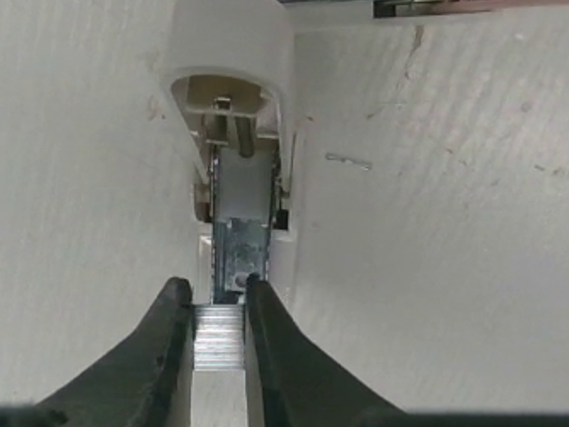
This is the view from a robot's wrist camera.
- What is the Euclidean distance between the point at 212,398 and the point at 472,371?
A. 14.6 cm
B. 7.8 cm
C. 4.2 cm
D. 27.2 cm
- B
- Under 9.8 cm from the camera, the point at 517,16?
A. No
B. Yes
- A
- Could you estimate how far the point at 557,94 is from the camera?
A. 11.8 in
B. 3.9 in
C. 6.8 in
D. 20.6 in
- C
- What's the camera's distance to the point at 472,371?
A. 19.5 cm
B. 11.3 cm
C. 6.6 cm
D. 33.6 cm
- A
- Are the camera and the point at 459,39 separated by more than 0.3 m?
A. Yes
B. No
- B
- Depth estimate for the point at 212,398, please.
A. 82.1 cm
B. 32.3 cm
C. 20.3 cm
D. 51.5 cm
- C
